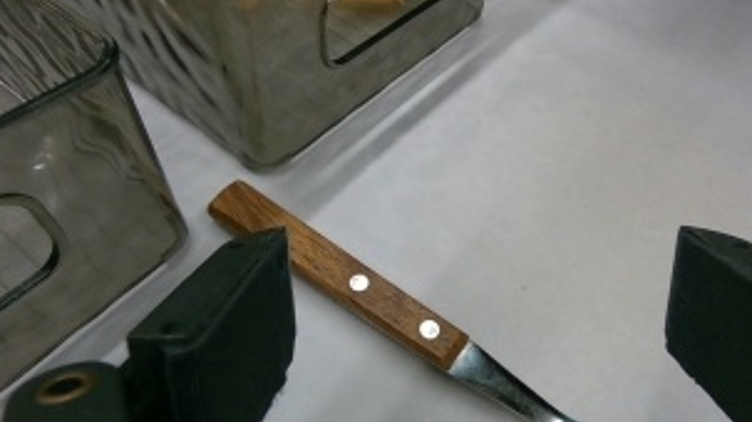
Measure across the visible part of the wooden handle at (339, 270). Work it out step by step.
Physical span: about 1.3 cm
Endpoints: (325, 291), (349, 256)
Span in pixels = sqrt((349 - 325)^2 + (291 - 256)^2) = 42 px
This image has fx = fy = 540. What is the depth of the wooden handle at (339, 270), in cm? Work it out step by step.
Distance from the camera = focal length * physical span / span in pixels = 540 * 1.3 / 42 = 16.7 cm
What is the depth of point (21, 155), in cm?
11.4
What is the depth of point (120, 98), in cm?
12.8
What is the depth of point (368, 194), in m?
0.203
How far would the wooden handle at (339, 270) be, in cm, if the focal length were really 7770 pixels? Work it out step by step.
Distance from the camera = focal length * physical span / span in pixels = 7770 * 1.3 / 42 = 240.5 cm
